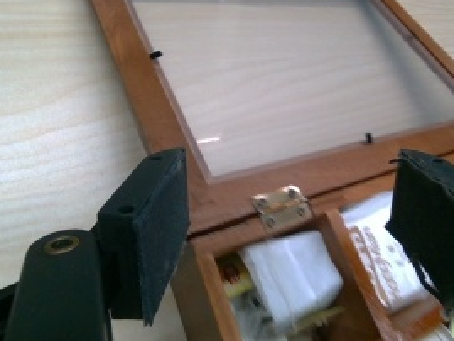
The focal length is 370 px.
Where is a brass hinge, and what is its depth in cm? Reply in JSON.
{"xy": [281, 206], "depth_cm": 15.7}
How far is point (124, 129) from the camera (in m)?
0.197
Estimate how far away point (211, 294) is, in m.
0.129
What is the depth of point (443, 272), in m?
0.075
